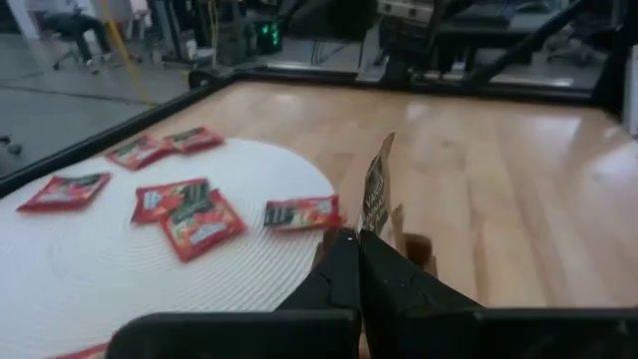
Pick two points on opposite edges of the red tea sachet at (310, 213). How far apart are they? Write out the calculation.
Actual span: about 7.0 cm
Endpoints: (265, 217), (338, 211)
Span in pixels = sqrt((338 - 265)^2 + (217 - 211)^2) = 73 px
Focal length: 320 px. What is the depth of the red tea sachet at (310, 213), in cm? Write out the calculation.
Distance = focal length * actual span / span in pixels = 320 * 7.0 / 73 = 30.7 cm
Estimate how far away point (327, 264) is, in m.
0.08
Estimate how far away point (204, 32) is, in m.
4.46
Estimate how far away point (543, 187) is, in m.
0.35
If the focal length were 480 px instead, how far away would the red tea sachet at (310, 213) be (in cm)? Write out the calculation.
Distance = focal length * actual span / span in pixels = 480 * 7.0 / 73 = 46.0 cm
